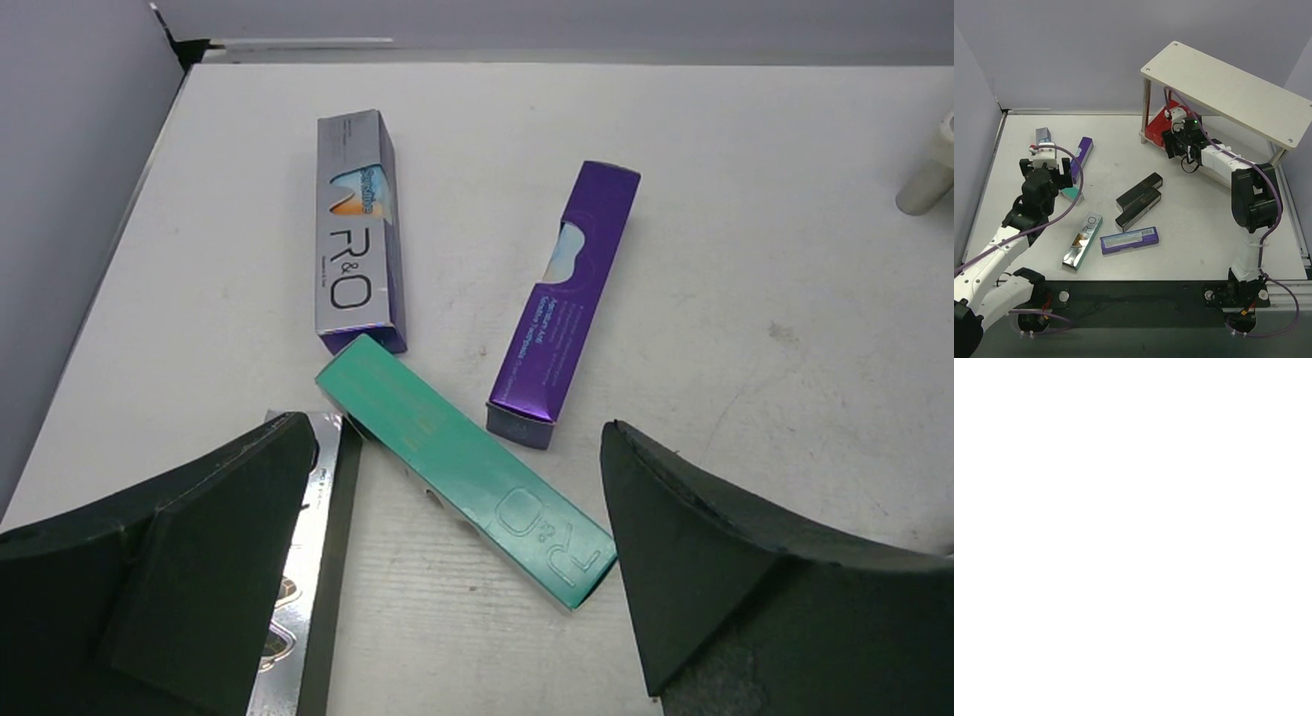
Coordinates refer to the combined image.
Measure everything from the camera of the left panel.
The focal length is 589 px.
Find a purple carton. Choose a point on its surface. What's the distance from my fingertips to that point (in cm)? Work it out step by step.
Where the fingertips would meet: pixel (454, 433), depth ~ 14.9 cm
Purple carton: pixel (566, 305), depth ~ 34.2 cm
Ahead = object depth - fingertip depth = 34.2 - 14.9 = 19.3 cm
Right of the fingertips ~ 5.9 cm
Down from the fingertips ~ -5.1 cm
Total distance = sqrt(ahead**2 + right**2 + down**2) = sqrt(19.3**2 + 5.9**2 + (-5.1)**2) = 20.8 cm
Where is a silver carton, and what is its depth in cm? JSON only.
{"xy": [362, 230], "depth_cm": 38.5}
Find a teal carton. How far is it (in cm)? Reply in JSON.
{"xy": [464, 479], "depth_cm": 30.1}
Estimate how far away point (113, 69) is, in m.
0.500
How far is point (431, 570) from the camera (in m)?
0.328
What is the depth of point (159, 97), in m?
0.557
